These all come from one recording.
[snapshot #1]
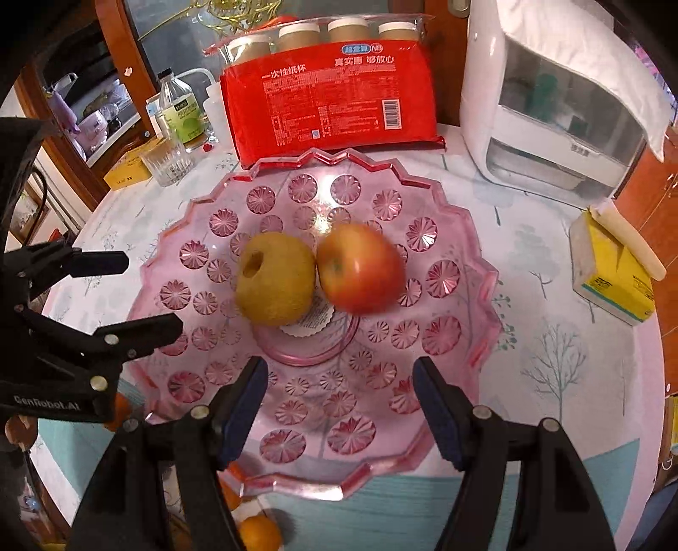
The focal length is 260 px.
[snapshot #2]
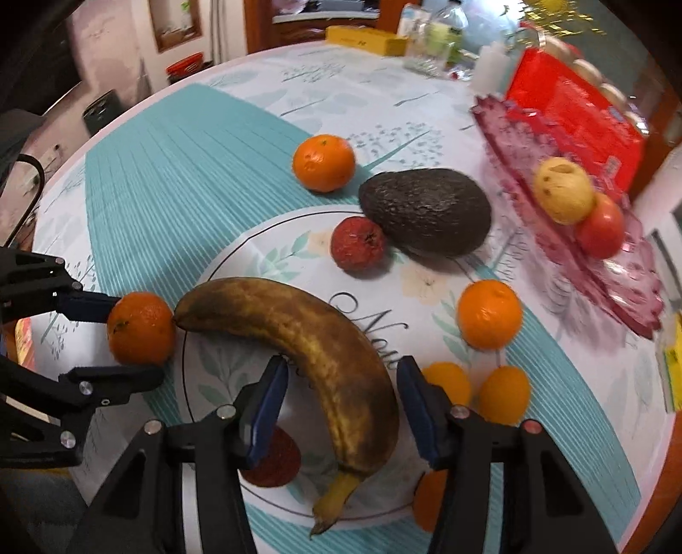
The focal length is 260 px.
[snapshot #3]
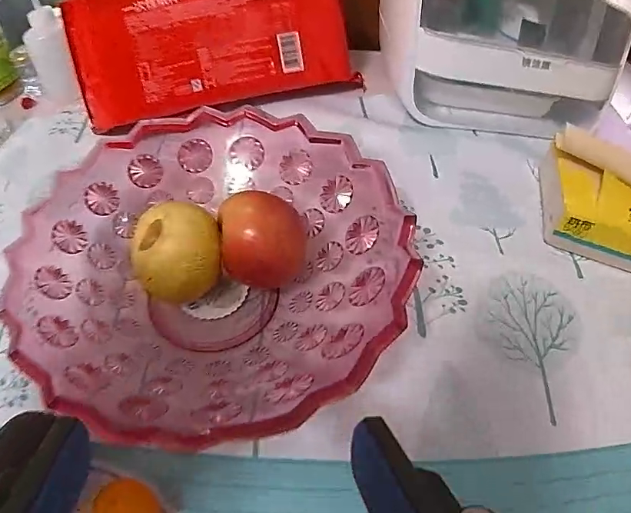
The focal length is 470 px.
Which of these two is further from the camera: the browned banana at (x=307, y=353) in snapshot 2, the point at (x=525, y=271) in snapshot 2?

The point at (x=525, y=271) in snapshot 2.

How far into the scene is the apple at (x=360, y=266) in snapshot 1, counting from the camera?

0.168 meters.

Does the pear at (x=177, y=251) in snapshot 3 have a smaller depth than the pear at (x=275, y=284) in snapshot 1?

No.

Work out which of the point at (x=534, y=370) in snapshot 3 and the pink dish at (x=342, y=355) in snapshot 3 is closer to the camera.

The pink dish at (x=342, y=355) in snapshot 3.

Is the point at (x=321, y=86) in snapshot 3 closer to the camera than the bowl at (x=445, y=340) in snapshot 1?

No.

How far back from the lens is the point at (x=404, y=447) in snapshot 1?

0.108 meters.

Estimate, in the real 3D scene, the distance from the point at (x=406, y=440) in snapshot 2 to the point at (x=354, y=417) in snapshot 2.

0.044 meters.

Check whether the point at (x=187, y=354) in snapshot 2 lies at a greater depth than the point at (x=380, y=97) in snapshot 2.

No.

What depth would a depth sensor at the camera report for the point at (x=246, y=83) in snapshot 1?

0.228 meters.

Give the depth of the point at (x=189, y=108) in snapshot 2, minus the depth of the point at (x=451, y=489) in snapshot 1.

0.102 meters.

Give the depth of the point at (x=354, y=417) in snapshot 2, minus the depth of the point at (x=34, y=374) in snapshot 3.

-0.121 meters.

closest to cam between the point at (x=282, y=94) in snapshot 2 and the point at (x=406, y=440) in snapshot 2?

The point at (x=406, y=440) in snapshot 2.

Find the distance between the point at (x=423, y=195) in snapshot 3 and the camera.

0.410 meters.

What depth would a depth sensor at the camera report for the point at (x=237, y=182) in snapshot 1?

0.225 meters.

